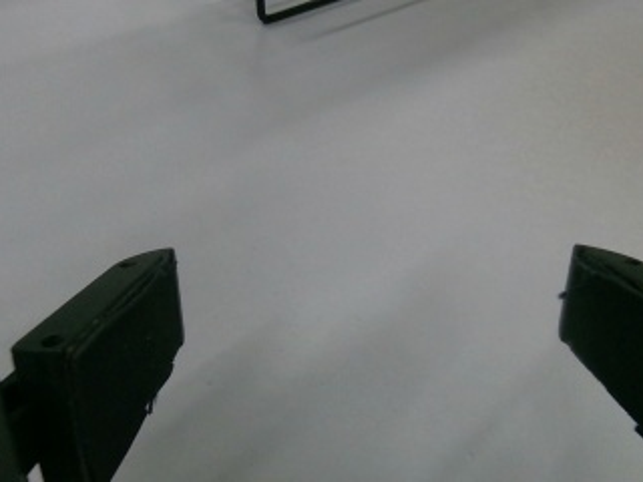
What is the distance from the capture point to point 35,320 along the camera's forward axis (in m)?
0.128

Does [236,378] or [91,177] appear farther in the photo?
[91,177]

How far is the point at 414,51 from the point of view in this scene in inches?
8.82

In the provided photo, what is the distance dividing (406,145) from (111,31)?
0.159 m

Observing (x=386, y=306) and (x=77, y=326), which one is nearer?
(x=77, y=326)

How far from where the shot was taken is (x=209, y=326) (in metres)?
0.130

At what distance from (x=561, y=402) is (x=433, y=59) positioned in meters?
0.171

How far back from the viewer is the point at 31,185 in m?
0.157

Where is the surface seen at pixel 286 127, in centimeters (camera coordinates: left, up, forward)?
(1.5, 4.8, 18.4)

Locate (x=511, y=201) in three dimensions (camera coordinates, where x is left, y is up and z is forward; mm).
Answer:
(-73, 15, 167)

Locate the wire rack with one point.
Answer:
(296, 9)

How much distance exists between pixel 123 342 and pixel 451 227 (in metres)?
0.120

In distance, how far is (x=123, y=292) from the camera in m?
0.073

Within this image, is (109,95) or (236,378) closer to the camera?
(236,378)

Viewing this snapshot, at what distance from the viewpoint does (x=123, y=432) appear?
6.9 cm

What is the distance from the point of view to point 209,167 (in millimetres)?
168

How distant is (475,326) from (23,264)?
0.144m

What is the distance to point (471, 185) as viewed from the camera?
17.0 centimetres
